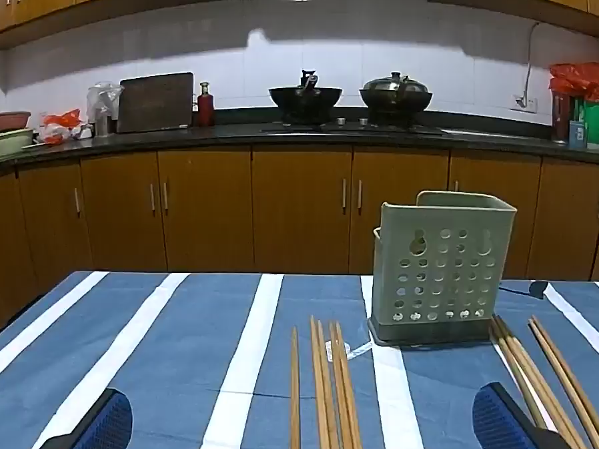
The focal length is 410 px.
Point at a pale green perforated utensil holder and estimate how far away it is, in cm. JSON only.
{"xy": [439, 249], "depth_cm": 36.0}
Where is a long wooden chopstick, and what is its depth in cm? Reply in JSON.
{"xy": [343, 361], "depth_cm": 36.8}
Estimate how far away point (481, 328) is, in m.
0.40
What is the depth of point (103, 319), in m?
0.43
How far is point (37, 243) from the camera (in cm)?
164.2
